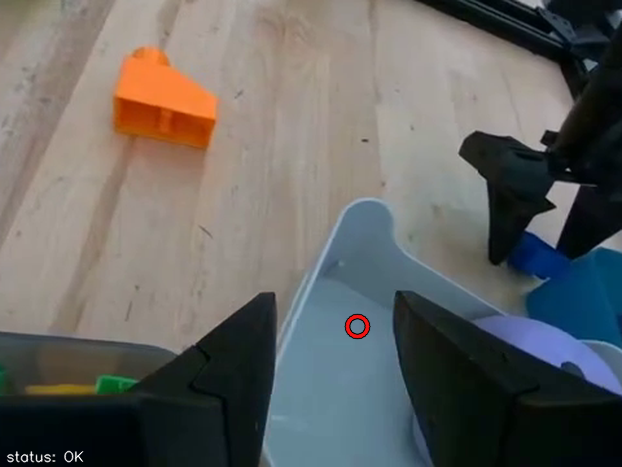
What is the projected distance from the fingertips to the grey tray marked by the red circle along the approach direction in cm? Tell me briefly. 13.8 cm along the approach axis.
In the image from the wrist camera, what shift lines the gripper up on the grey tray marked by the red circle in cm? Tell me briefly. About 3.0 cm right and 9.5 cm down.
